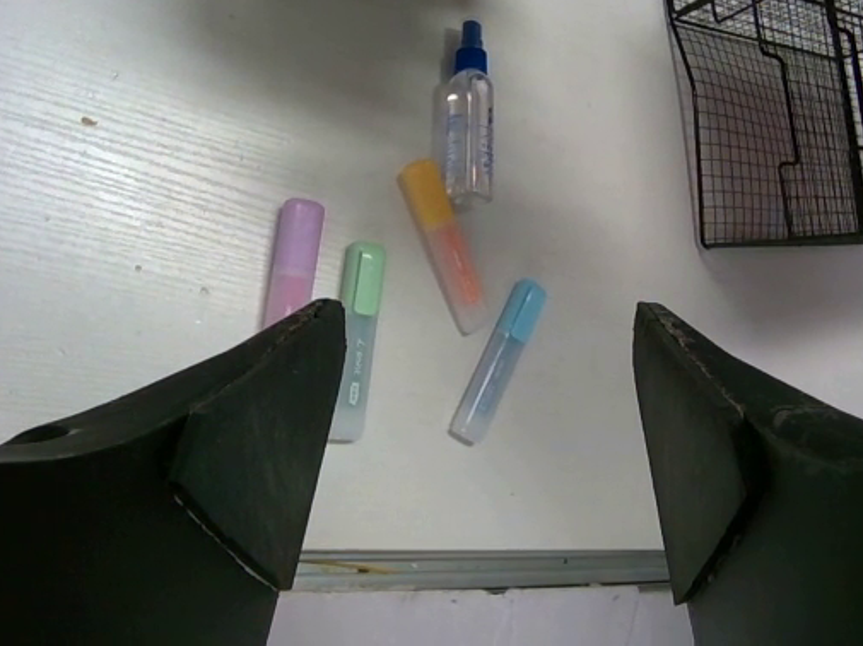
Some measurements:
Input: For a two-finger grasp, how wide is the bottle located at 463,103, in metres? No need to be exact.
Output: Around 0.04 m across.
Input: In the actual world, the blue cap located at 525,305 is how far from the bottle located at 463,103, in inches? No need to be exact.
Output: approx 6 in
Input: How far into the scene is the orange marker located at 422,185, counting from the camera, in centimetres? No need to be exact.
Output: Looks like 44 cm.
